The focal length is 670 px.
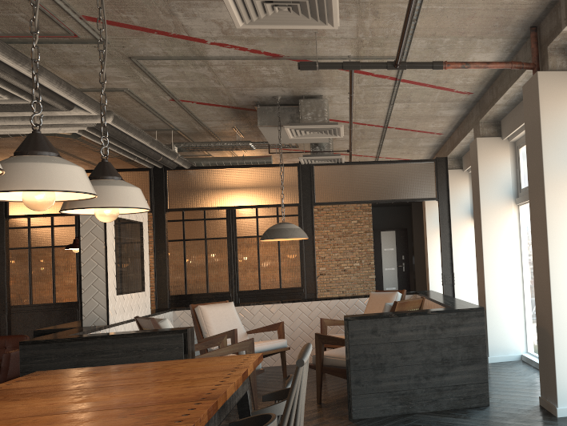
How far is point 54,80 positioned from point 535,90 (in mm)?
3610

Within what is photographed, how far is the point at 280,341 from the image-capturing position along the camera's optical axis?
7827mm

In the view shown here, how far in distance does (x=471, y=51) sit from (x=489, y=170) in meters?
2.16

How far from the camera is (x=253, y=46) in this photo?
584cm

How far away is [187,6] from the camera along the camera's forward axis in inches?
197

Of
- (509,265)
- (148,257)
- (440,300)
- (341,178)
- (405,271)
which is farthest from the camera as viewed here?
(405,271)

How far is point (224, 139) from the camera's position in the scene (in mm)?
9988

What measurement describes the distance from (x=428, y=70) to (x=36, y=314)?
7.30m

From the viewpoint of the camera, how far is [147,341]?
560cm

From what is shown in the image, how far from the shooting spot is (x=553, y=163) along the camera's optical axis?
4.81 meters

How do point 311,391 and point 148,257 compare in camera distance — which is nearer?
point 311,391

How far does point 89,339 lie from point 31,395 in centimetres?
253

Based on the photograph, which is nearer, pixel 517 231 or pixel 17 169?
pixel 17 169

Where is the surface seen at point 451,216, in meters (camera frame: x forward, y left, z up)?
(10.35, -2.62, -0.05)

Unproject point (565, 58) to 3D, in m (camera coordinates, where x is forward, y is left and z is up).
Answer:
(4.90, -2.16, 1.23)

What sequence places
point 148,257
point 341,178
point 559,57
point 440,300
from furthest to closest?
point 341,178 > point 148,257 > point 440,300 > point 559,57

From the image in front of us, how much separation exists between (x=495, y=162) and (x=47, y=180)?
19.8 ft

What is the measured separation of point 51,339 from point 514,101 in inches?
184

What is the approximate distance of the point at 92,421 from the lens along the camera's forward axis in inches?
96.2

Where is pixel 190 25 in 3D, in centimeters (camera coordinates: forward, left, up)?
(538, 65, 140)

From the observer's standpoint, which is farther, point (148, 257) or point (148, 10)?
point (148, 257)

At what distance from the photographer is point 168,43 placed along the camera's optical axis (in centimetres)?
583

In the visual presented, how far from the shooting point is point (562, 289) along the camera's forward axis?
473 cm
